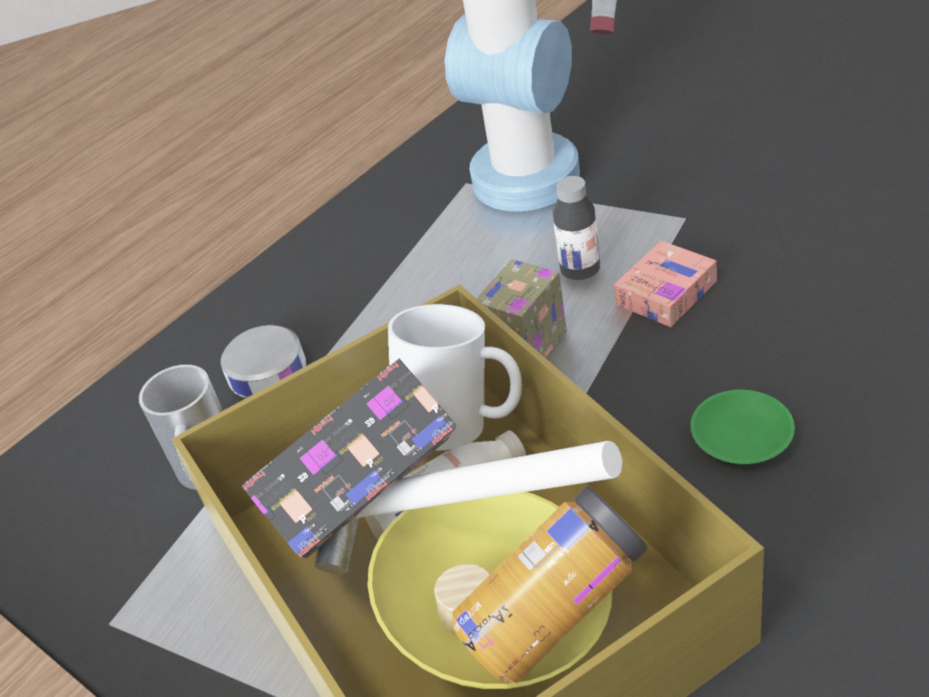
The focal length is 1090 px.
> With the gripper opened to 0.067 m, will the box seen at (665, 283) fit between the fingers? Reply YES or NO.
NO.
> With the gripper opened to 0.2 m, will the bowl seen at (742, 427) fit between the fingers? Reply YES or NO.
YES.
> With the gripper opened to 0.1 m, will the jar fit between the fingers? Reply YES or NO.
YES.
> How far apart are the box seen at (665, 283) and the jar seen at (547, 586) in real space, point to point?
~0.486 m.
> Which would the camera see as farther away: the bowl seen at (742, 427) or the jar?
The bowl.
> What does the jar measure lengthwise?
~0.134 m.
